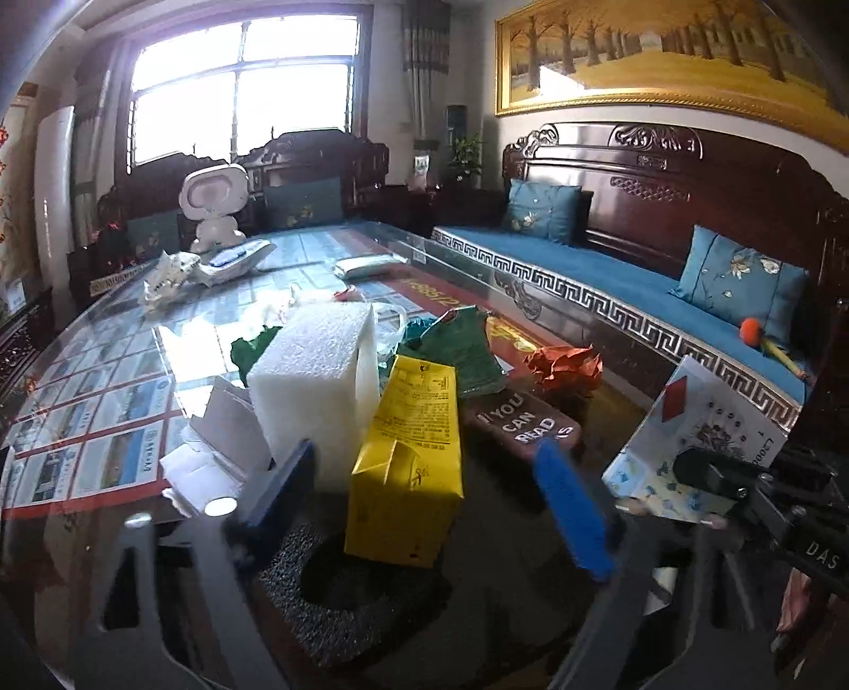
A gripper closing on the yellow carton seen at <407, 457> needs an opening of about 0.037 m.
For the blue-cushioned wooden bench seen at <610, 276> versus the yellow carton seen at <407, 457>, the deeper object is the blue-cushioned wooden bench.
The distance of the blue-cushioned wooden bench seen at <610, 276> from the open white box seen at <213, 451> is about 1.153 m.
Between the open white box seen at <213, 451> and the white foam block seen at <312, 381>, the greater distance from the camera belongs to the open white box.
